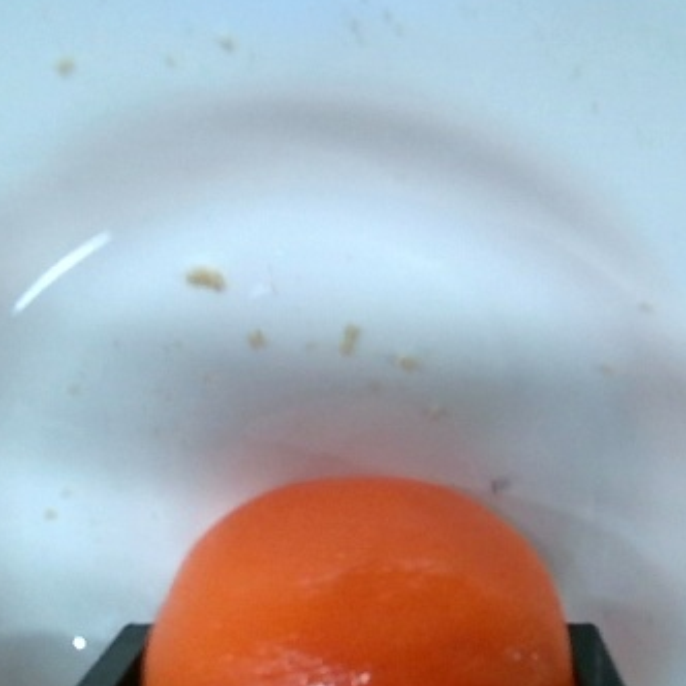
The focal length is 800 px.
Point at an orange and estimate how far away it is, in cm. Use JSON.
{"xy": [360, 662], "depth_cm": 11.3}
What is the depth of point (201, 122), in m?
0.13
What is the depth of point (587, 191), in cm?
14.1
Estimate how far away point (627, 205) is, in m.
0.14
